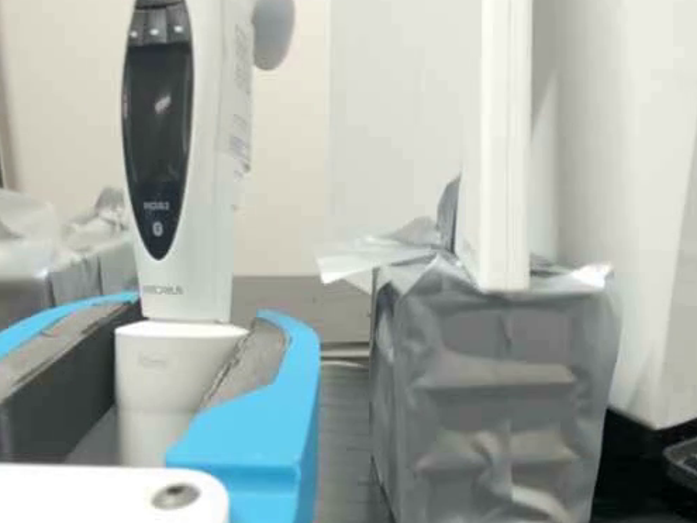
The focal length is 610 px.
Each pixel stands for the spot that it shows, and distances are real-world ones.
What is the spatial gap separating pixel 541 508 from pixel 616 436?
3.02 inches

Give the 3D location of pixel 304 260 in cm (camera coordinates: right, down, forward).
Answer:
(-7.9, -0.2, 111.6)

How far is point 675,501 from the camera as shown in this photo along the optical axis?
292 millimetres

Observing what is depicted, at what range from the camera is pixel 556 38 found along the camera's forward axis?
305 millimetres

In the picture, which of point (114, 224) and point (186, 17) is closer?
point (186, 17)

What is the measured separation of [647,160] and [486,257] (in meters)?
0.089

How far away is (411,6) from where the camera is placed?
410 millimetres

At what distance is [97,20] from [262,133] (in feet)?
1.053

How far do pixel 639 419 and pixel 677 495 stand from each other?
5.2cm

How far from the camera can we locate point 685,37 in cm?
24.5

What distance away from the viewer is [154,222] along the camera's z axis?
125 millimetres

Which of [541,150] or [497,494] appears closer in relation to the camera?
[497,494]

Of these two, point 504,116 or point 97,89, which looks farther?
point 97,89

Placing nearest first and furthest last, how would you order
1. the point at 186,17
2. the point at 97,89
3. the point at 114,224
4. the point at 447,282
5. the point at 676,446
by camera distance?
1. the point at 186,17
2. the point at 447,282
3. the point at 676,446
4. the point at 114,224
5. the point at 97,89

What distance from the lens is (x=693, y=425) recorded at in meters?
0.306

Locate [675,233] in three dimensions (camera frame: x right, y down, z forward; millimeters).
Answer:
(138, -12, 257)

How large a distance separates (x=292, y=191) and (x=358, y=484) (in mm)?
827

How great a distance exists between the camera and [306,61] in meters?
1.056

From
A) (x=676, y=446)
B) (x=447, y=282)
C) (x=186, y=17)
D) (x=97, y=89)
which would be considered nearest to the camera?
(x=186, y=17)

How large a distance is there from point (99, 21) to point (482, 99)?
3.274ft

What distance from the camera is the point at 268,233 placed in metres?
1.118

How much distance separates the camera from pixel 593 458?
26.8cm

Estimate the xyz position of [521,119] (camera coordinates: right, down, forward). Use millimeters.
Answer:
(69, -57, 243)
